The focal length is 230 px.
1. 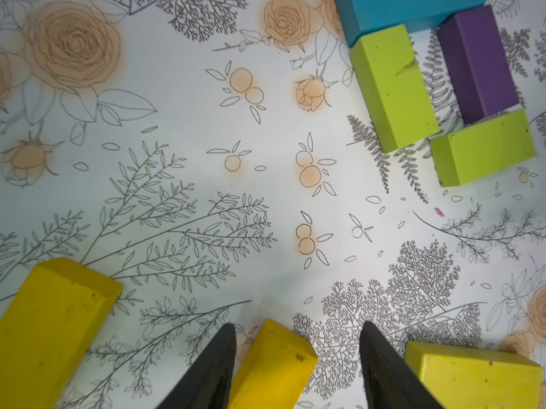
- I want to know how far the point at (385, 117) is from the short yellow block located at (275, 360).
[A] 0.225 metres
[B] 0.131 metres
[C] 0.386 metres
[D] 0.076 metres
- [B] 0.131 metres
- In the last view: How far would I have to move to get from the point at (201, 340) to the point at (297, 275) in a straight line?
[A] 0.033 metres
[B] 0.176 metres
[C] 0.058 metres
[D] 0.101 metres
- [C] 0.058 metres
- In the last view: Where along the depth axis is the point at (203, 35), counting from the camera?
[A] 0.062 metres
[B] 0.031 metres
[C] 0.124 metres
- [C] 0.124 metres
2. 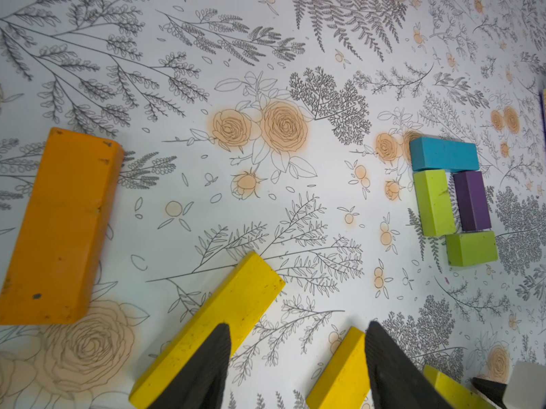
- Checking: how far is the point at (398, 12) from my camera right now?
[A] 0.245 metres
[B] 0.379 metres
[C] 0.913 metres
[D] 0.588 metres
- [A] 0.245 metres
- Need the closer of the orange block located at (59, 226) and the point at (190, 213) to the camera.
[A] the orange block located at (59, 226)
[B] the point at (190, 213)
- [A] the orange block located at (59, 226)
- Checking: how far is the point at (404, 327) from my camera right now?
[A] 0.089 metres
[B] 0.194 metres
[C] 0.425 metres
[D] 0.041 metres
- [B] 0.194 metres
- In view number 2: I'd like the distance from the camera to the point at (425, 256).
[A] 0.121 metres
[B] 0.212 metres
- [B] 0.212 metres
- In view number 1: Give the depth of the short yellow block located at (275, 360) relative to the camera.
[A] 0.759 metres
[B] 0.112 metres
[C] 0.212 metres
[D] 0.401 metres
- [B] 0.112 metres
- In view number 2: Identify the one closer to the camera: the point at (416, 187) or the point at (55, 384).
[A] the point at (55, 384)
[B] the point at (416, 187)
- [A] the point at (55, 384)
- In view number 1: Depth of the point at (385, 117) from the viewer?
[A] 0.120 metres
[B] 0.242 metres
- [A] 0.120 metres
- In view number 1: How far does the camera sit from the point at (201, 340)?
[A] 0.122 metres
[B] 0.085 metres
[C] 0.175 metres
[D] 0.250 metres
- [A] 0.122 metres
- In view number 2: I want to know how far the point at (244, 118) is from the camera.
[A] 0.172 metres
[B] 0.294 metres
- [A] 0.172 metres
